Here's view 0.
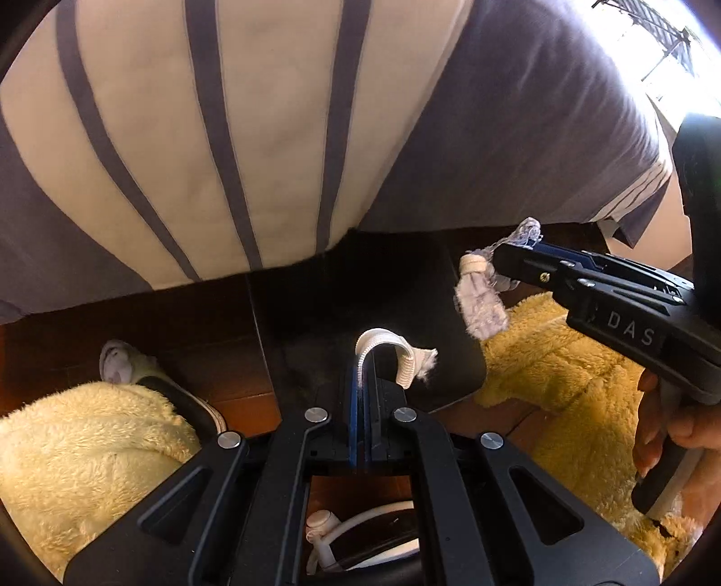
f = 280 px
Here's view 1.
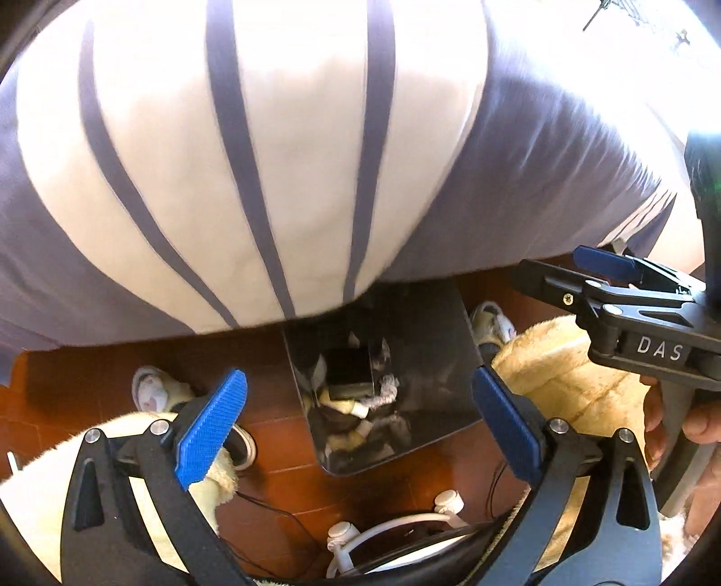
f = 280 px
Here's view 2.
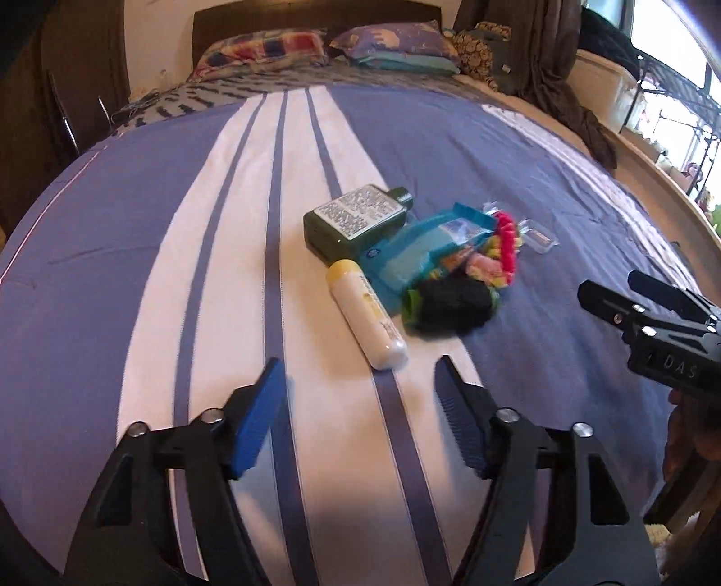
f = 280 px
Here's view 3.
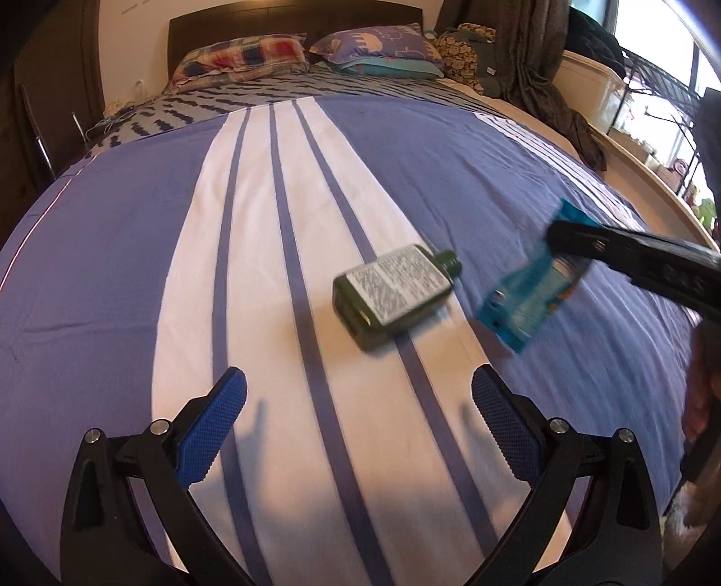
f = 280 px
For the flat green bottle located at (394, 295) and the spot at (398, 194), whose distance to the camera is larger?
The spot at (398, 194).
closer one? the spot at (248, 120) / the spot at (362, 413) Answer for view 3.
The spot at (362, 413).
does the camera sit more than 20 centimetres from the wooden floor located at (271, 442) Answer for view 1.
Yes.
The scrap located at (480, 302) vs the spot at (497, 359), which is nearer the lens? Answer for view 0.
The scrap located at (480, 302).
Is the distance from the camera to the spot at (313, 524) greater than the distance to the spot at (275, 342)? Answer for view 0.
Yes.
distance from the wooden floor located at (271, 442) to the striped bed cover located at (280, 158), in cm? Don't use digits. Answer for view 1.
Forty-three centimetres.
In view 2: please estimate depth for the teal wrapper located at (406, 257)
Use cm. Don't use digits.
Fifteen centimetres.
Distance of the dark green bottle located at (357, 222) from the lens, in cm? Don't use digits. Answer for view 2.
Sixteen centimetres.
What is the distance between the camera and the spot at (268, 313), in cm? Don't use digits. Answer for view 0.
Twenty-two centimetres.
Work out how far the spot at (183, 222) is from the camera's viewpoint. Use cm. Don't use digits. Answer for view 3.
Twenty-one centimetres.
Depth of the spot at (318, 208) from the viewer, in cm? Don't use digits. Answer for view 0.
Sixteen centimetres.
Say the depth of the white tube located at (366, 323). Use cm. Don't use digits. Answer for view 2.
Thirteen centimetres.
